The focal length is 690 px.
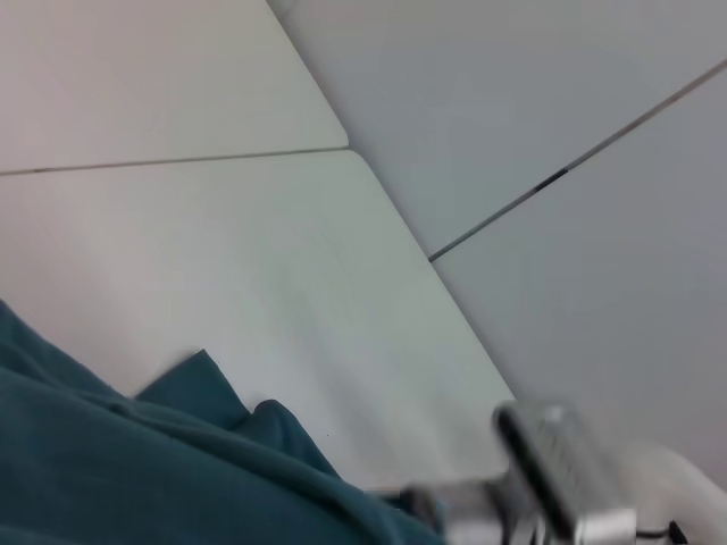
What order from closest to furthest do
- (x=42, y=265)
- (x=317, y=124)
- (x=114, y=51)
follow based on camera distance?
(x=42, y=265) → (x=114, y=51) → (x=317, y=124)

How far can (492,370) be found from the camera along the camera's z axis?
2.773ft

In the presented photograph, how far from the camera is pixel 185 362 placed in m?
0.50

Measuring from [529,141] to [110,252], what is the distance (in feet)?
1.53

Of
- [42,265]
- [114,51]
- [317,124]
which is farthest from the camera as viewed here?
[317,124]

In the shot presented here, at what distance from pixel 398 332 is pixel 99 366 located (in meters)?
0.36

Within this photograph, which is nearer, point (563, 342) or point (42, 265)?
point (42, 265)

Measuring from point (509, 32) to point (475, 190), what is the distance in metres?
0.18

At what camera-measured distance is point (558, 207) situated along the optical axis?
0.76 meters

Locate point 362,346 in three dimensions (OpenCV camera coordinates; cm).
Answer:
(0.7, 7.0, 67.5)

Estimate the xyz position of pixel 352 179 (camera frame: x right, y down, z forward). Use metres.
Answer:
(-0.004, -0.116, 0.837)

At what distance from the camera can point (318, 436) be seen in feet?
1.85

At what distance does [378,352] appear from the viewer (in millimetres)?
691

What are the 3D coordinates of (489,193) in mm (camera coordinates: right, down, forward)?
(154, -96, 804)

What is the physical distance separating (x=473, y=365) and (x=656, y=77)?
1.193 feet

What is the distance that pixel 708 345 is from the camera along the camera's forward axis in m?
0.72

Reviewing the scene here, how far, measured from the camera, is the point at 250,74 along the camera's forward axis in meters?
0.79

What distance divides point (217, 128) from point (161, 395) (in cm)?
31.1

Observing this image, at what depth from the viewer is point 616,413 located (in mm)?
794

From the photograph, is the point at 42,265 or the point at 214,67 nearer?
the point at 42,265

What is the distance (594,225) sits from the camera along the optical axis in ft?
2.45

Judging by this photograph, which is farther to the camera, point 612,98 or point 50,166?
point 612,98

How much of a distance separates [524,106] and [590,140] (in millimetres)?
79
